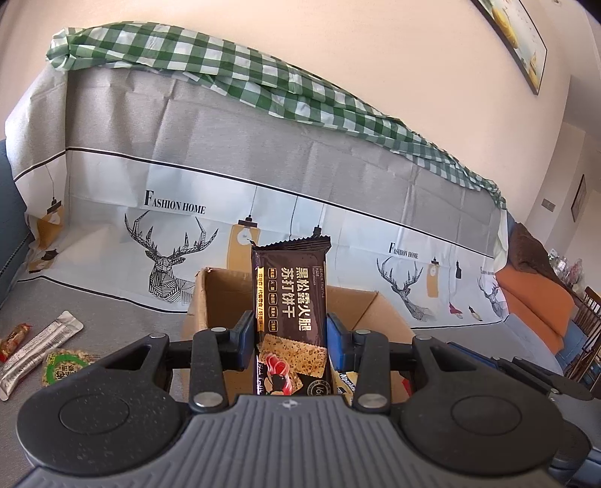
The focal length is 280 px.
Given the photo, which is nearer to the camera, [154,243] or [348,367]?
[348,367]

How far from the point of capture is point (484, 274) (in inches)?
39.57

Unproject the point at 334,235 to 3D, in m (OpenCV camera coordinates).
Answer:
(0.103, -0.038, 0.663)

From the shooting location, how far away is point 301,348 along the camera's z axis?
13.6 centimetres

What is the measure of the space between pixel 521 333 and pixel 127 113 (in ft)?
4.633

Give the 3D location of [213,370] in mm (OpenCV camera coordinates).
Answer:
(-22, 34, 72)

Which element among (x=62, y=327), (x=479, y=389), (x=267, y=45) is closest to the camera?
(x=479, y=389)

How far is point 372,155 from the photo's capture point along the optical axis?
649 mm

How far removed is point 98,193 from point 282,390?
1.565 feet

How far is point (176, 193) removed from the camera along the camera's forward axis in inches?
19.50

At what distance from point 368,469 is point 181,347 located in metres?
0.074

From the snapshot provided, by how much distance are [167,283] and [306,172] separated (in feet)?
1.199

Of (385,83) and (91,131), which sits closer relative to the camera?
(91,131)

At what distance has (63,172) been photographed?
34.2 cm

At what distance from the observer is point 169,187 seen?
1.590ft

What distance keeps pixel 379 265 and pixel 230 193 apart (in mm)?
433

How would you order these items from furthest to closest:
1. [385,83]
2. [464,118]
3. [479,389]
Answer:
[464,118] → [385,83] → [479,389]

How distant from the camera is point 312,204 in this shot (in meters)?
0.618

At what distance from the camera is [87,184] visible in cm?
39.3

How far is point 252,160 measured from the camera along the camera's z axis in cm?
53.4

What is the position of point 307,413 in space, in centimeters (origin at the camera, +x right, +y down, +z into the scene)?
(0.4, 3.7, 5.6)

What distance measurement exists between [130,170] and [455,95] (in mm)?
1051

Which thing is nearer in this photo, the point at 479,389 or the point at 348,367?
the point at 479,389
